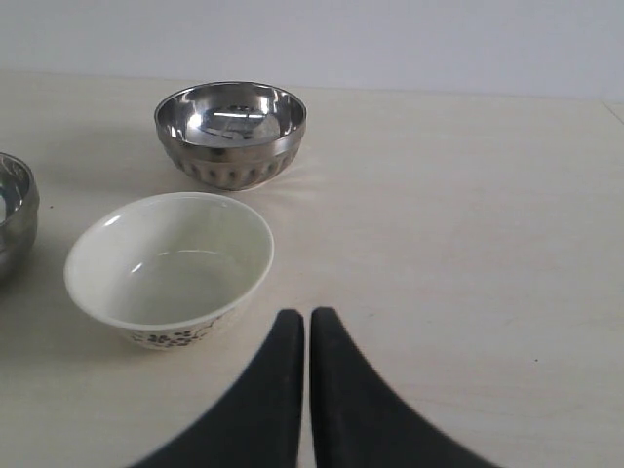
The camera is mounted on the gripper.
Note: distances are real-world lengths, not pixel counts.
Please give distance of the spot at (460,130) from the spot at (444,294).
Answer: 28.7 centimetres
How far is the spot at (263,424) to the spot at (60,208)?
Answer: 41.9 centimetres
depth from camera for the spot at (444,294)
Answer: 36.0 centimetres
